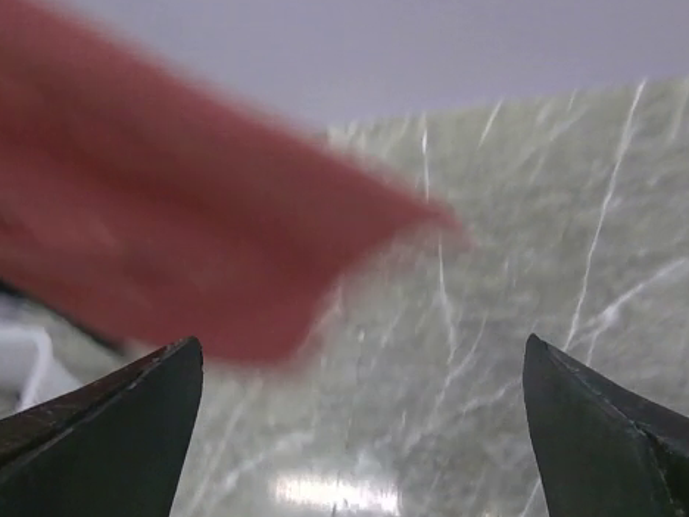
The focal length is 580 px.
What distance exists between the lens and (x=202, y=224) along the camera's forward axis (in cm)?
20.2

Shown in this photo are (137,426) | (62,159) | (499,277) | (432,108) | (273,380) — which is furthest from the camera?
(432,108)

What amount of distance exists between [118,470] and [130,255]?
11.4cm

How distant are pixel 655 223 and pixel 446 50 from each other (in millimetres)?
282

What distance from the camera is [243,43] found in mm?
674

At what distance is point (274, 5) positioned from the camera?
62.1 centimetres

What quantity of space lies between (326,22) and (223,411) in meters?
0.42

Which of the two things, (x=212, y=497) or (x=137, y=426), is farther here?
(x=212, y=497)

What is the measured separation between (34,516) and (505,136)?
618mm

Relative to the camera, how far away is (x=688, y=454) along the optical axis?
7.3cm

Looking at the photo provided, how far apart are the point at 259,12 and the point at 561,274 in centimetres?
41.7

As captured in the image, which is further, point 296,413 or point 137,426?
point 296,413

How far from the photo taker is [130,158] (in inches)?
7.79

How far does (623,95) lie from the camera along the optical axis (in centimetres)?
59.8

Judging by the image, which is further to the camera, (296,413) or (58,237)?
(296,413)

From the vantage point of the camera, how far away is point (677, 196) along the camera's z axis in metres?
0.52

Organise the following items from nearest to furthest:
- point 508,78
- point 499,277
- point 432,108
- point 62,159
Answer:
point 62,159, point 499,277, point 508,78, point 432,108

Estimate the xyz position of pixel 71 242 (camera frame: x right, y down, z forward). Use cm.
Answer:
(-9.5, -0.5, 20.7)

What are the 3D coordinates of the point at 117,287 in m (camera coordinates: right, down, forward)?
(-0.081, 0.011, 0.211)

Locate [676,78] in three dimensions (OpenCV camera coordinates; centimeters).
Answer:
(34.4, -18.6, 58.3)

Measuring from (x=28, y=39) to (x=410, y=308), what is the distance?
1.405 ft

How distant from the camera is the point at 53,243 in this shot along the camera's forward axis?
0.21 meters

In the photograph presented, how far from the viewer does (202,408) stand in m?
0.60
